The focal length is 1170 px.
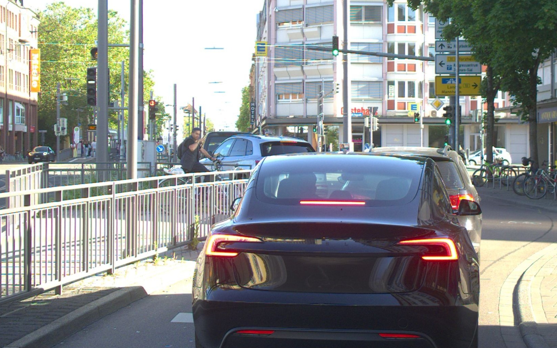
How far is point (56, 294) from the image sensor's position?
10540mm

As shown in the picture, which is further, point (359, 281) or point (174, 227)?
point (174, 227)

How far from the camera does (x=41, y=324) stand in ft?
29.3

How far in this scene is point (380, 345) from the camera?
22.3 ft

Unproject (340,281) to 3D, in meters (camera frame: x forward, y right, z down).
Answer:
(6.85, 0.36, 0.63)

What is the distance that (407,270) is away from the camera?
268 inches

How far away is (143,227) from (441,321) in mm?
6218

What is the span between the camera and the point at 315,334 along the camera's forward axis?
6.81 metres

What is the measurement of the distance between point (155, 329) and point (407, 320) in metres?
3.27

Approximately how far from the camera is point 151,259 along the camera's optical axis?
1299cm

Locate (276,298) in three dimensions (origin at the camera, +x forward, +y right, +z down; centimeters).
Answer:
(686, -1, 72)

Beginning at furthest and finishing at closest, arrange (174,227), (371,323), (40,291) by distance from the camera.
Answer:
(174,227) → (40,291) → (371,323)

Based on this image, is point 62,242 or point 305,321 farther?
point 62,242

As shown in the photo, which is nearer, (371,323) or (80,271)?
(371,323)

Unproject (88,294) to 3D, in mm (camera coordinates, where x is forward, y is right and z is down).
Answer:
(10571, -1713, 1076)

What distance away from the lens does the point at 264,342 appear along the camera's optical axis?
22.7 ft

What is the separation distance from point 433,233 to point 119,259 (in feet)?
18.1

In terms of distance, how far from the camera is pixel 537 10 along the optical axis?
1095 inches

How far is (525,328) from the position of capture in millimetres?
9727

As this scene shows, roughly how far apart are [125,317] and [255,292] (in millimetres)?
3452

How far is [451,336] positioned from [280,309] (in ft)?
3.29

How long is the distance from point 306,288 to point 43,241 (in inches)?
144

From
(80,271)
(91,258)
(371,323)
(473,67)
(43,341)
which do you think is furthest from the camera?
(473,67)
